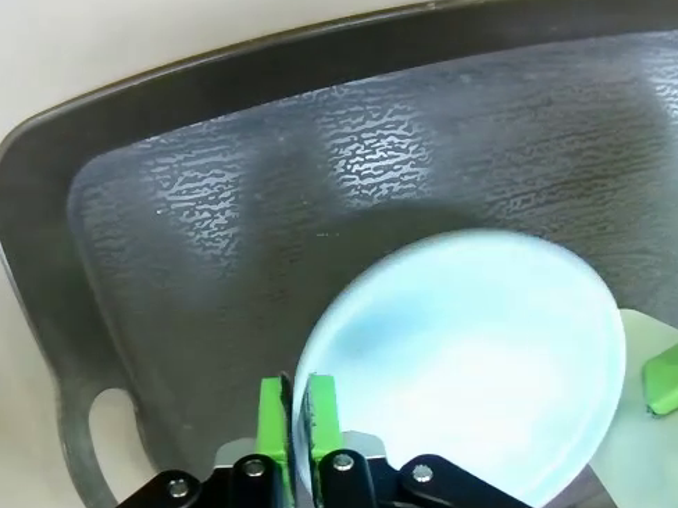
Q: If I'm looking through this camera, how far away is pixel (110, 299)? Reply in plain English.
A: The depth is 17.7 cm.
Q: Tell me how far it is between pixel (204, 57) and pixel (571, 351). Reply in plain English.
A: The distance is about 15.2 cm.
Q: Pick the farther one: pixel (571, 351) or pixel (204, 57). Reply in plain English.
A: Pixel (571, 351) sits farther back.
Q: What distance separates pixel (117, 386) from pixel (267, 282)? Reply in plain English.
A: That's roughly 7.5 cm.
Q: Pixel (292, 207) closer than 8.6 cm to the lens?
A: No.
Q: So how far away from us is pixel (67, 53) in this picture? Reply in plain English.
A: I'd estimate 15.2 cm.
